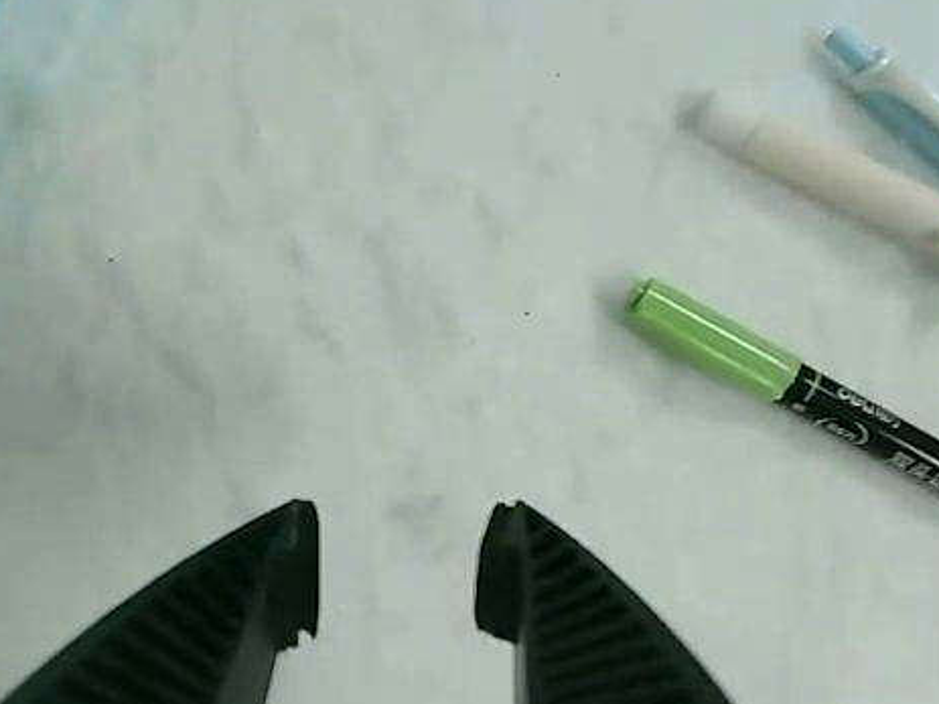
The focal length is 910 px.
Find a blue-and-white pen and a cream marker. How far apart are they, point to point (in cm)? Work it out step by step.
Blue-and-white pen: at (917, 100), depth ≈ 22.7 cm
Cream marker: at (826, 173), depth ≈ 22.5 cm
Offset across the image ≈ 3.0 cm
Depth offset = 22.7 - 22.5 = 0.2 cm
Distance = sqrt(offset across the image^2 + depth offset^2) = sqrt(3.0^2 + 0.2^2) = 3.0 cm
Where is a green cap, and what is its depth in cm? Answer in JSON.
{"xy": [718, 341], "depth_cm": 21.1}
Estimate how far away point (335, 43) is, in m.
0.236
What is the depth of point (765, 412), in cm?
22.1
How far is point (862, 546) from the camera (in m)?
0.217
